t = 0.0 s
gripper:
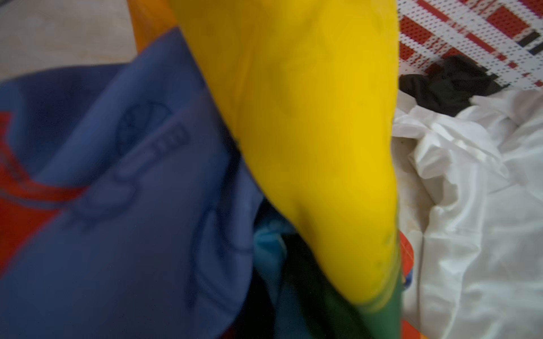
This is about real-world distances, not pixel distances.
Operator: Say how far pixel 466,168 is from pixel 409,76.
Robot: 26.6 centimeters
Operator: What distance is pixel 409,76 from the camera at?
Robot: 39.2 centimeters
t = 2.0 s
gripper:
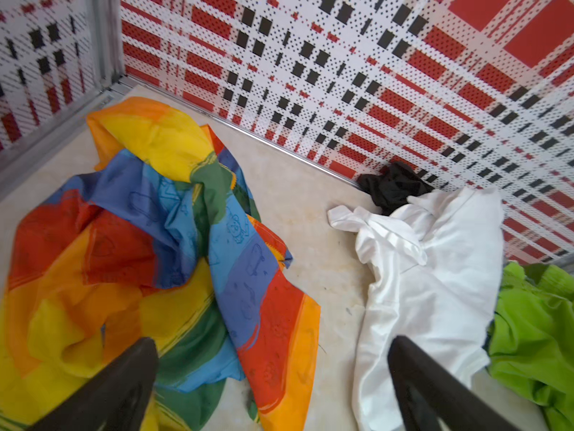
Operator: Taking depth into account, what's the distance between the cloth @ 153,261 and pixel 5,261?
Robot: 15.4 centimeters
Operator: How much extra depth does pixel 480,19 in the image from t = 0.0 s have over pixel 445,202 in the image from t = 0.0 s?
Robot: 10.1 centimeters
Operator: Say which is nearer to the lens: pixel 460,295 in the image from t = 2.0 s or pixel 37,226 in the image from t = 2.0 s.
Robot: pixel 37,226 in the image from t = 2.0 s
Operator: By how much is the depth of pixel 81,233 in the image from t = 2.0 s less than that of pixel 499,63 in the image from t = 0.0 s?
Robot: 18.4 centimeters
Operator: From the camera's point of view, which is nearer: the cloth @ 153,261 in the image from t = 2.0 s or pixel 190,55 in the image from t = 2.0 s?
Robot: the cloth @ 153,261 in the image from t = 2.0 s
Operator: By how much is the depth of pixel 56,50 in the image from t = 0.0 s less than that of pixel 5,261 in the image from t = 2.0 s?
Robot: 4.7 centimeters
